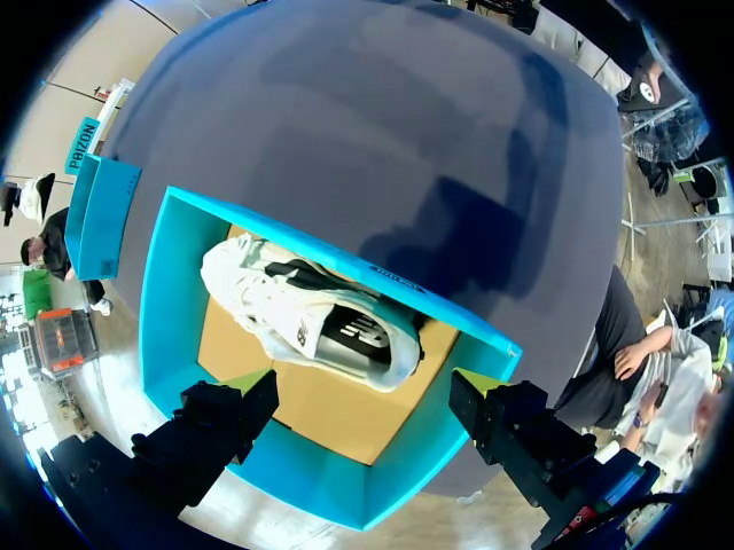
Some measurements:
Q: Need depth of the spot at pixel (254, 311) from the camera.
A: Around 23.1 cm.
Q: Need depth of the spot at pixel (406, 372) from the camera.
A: Around 18.6 cm.
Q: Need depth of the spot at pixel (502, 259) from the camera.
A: Around 27.8 cm.
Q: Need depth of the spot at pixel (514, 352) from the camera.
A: Around 14.9 cm.
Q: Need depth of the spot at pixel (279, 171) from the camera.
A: Around 31.1 cm.
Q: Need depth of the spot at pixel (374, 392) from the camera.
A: Around 30.6 cm.
